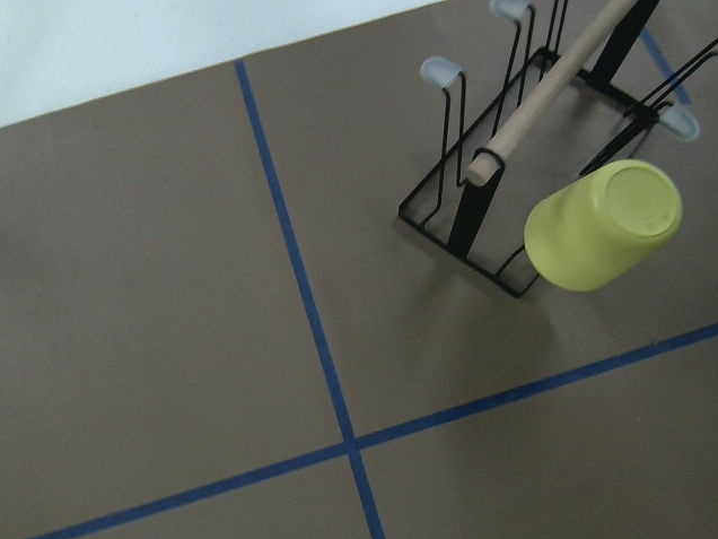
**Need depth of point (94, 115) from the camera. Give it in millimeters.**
I'd estimate 531 millimeters.

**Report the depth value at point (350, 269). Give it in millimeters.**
It's roughly 470 millimeters from the lens.

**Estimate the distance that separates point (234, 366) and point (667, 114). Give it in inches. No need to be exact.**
Around 15 inches.

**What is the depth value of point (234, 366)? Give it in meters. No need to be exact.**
Around 0.45 meters.

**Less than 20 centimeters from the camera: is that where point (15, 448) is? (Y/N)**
N

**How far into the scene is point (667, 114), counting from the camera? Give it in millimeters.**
Roughly 330 millimeters.

